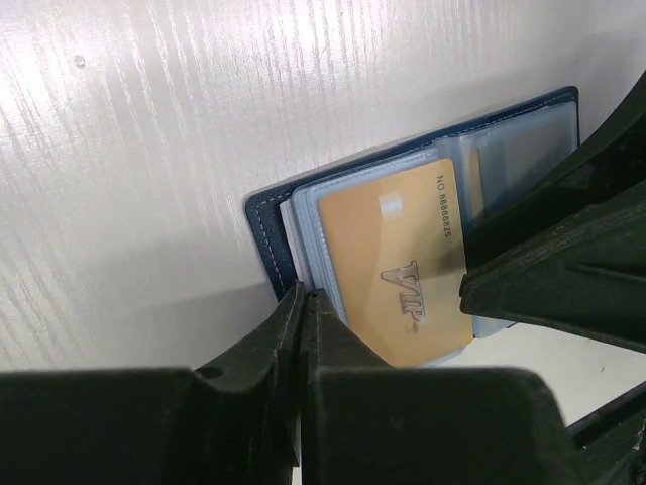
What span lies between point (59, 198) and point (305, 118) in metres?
0.080

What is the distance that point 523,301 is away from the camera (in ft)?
0.436

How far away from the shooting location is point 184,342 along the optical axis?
14.3 centimetres

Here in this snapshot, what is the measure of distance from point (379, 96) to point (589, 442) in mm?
303

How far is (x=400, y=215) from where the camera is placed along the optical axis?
0.485ft

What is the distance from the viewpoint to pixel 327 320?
0.105 meters

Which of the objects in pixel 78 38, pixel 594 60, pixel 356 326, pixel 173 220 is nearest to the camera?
pixel 78 38

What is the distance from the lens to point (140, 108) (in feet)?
0.380

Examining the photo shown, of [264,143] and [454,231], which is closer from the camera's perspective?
[264,143]

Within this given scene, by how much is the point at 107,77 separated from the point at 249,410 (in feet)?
0.349

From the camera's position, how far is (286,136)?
135mm

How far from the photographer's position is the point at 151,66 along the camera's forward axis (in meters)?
0.114

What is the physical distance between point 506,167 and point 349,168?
68 mm

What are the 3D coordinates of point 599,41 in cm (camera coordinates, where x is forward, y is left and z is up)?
(17.6, -12.3, 9.2)

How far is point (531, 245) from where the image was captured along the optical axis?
0.128 meters

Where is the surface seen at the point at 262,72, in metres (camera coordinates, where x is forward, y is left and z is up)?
(0.126, 0.020, 0.056)

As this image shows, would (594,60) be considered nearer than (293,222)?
No
